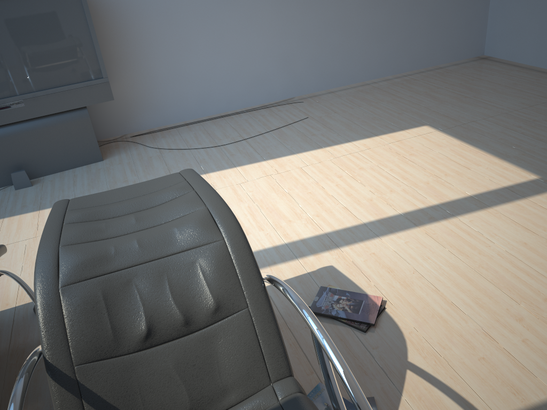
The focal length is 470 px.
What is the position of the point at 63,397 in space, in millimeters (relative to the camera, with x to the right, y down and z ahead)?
(-606, 556, 1369)

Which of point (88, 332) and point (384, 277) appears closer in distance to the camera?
point (88, 332)

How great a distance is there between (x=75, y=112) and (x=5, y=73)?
1.90 feet

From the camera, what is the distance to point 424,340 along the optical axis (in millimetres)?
2038

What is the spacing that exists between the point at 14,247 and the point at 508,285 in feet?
9.64

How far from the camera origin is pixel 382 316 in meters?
2.19

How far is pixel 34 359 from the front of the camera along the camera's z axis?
1.36 m

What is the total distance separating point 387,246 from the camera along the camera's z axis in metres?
2.66

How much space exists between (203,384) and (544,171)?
2.82 m

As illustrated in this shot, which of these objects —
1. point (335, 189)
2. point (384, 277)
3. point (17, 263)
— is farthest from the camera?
point (335, 189)

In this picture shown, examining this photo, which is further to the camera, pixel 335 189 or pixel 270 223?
pixel 335 189

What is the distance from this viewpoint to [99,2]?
4118mm

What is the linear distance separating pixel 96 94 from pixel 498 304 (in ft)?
11.3

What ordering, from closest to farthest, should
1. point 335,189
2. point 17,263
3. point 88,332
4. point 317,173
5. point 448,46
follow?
point 88,332 → point 17,263 → point 335,189 → point 317,173 → point 448,46

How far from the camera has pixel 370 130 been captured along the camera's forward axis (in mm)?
4195

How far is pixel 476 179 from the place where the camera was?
3218mm

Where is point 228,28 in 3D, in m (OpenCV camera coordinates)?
(-0.44, -1.71, 4.60)

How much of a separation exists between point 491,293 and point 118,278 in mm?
1693

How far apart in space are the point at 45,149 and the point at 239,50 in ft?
6.70

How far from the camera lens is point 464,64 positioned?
5.70 meters

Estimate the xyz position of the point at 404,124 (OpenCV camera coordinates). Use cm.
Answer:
(117, -72, 423)

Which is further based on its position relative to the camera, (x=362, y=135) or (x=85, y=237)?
(x=362, y=135)

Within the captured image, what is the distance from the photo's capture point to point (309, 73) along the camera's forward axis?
5.11m
